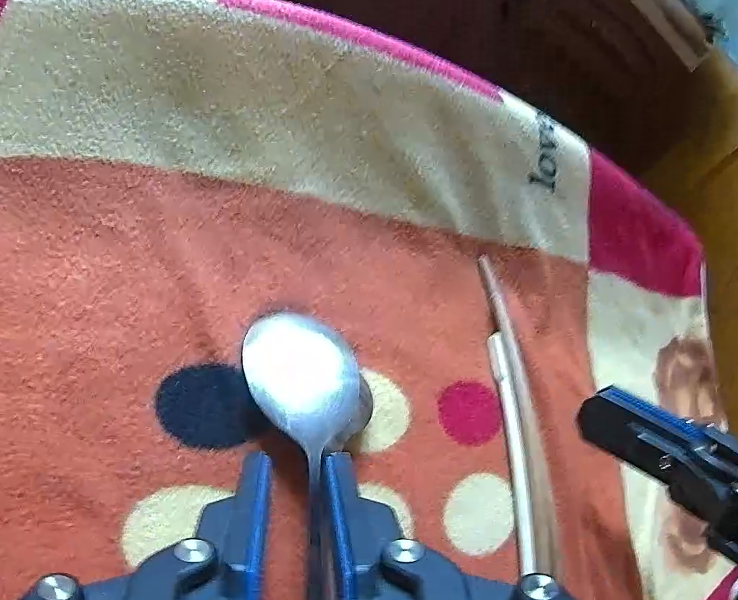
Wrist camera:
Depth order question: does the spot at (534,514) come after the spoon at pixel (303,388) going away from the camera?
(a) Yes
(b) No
a

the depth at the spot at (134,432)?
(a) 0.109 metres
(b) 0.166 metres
a

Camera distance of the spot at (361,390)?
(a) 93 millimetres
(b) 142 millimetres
b

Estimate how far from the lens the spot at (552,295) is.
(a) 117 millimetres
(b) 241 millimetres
b

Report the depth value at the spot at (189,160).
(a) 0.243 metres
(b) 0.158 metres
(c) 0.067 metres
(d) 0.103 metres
b

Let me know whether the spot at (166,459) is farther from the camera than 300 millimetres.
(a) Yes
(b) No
b

